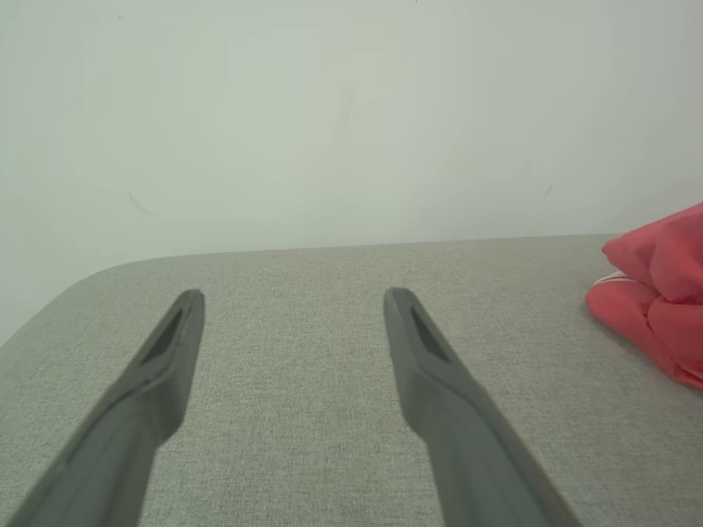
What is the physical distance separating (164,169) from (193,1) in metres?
0.216

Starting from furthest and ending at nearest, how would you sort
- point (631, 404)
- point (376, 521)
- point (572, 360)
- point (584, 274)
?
point (584, 274) → point (572, 360) → point (631, 404) → point (376, 521)

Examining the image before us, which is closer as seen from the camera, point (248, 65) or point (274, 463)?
point (274, 463)

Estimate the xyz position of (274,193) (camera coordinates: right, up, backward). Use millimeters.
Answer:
(-111, 99, -640)

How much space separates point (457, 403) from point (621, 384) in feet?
0.810

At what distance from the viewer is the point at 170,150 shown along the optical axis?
2.002ft

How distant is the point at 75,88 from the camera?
0.573 metres

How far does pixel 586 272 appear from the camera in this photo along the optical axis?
41.0 centimetres

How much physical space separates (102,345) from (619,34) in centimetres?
66.9

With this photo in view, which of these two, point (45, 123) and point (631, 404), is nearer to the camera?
point (631, 404)

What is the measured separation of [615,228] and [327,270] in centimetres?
46.3

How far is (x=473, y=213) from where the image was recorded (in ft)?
2.182

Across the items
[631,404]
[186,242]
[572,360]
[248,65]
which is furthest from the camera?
[186,242]

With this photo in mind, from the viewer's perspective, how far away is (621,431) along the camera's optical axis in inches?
9.97

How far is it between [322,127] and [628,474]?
19.87 inches

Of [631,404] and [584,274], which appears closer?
[631,404]

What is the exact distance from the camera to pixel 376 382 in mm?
287

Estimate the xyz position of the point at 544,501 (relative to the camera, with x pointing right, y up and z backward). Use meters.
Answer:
(0.028, -0.035, -0.066)

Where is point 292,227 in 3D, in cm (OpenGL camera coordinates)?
(-8.7, 5.3, -66.2)

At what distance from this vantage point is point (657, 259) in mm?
291

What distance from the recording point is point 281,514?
21.3 cm

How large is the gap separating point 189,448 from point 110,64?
0.538m

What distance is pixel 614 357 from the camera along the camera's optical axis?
303 mm
